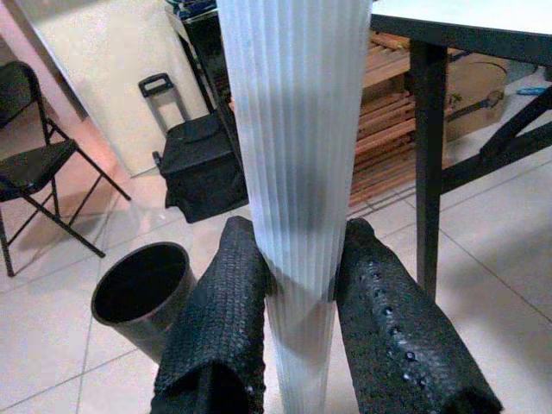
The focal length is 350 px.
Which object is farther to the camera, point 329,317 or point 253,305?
point 329,317

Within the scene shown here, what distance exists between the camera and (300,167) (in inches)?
2.40

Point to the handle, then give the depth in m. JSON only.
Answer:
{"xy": [297, 156], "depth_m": 0.060}

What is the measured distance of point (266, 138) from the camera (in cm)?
6.0

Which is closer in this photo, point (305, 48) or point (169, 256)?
point (305, 48)

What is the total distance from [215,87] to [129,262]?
554 millimetres

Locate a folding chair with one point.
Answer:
(34,165)

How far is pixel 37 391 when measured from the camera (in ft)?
3.30

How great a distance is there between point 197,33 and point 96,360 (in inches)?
38.87

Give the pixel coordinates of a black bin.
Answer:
(141, 290)

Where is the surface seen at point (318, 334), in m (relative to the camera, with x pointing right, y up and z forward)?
(0.013, -0.039, 0.102)

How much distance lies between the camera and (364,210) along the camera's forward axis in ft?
3.70

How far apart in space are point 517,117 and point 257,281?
0.49 m

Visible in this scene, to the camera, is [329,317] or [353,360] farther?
[329,317]

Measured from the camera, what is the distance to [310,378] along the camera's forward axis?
4.80 inches

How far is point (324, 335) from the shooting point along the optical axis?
4.13 inches

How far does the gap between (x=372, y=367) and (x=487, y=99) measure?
1372 mm

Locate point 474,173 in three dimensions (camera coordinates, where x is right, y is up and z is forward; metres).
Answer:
(0.284, 0.041, 0.487)

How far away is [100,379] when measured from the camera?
3.175 feet

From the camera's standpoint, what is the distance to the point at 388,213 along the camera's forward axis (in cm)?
108.7
